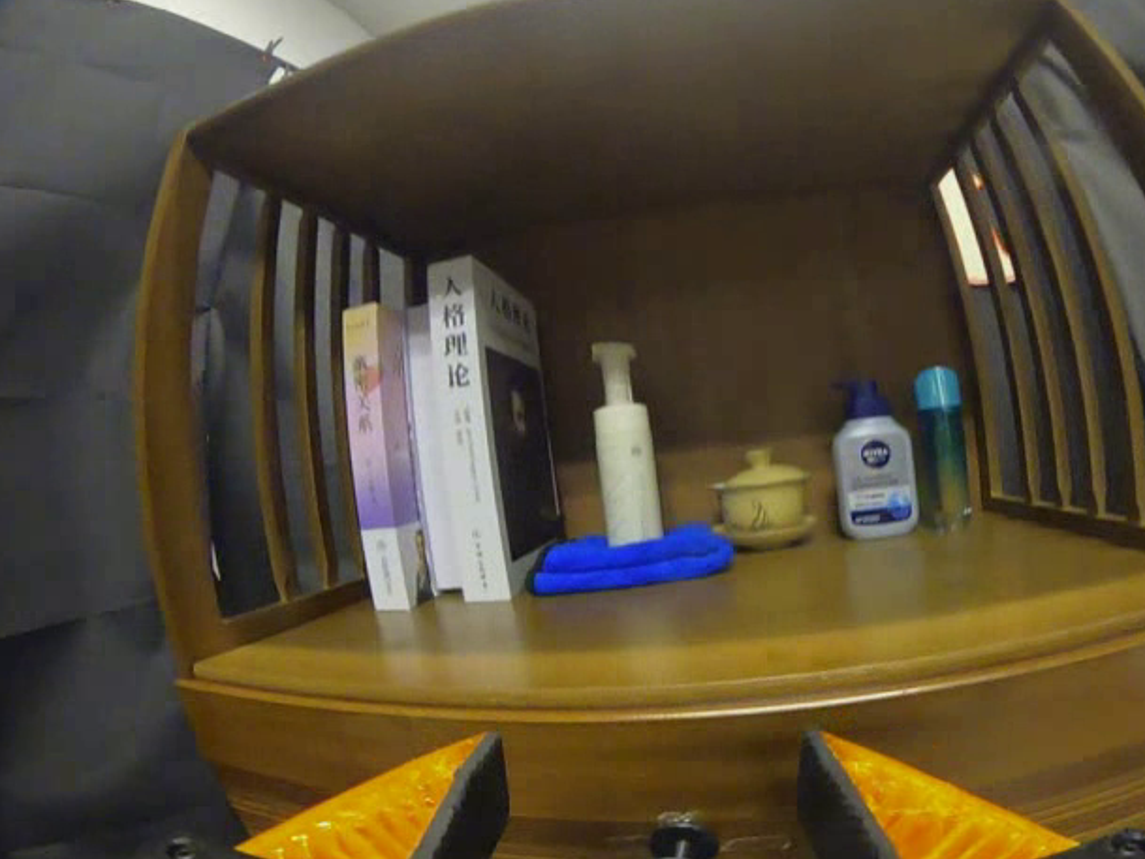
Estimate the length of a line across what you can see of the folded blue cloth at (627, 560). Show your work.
True size ≈ 13.2 cm
Edge pixels: (534, 572), (732, 547)
Size in the image = sqrt((732 - 534)^2 + (572 - 547)^2) = 200 px
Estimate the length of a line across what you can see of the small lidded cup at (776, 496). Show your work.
True size ≈ 7.6 cm
Edge pixels: (719, 508), (813, 489)
Size in the image = sqrt((813 - 719)^2 + (508 - 489)^2) = 96 px
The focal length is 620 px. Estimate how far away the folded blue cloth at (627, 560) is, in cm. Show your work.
Depth = focal length * true size / size in the image = 620 * 13.2 / 200 = 40.9 cm
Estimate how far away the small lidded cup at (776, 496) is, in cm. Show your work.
Depth = focal length * true size / size in the image = 620 * 7.6 / 96 = 49.1 cm
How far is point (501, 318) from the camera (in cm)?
43.9
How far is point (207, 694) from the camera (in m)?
0.238
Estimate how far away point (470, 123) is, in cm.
33.1
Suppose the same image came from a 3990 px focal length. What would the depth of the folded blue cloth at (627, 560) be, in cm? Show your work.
Depth = focal length * true size / size in the image = 3990 * 13.2 / 200 = 263.3 cm
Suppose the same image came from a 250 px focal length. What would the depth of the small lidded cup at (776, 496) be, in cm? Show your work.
Depth = focal length * true size / size in the image = 250 * 7.6 / 96 = 19.8 cm
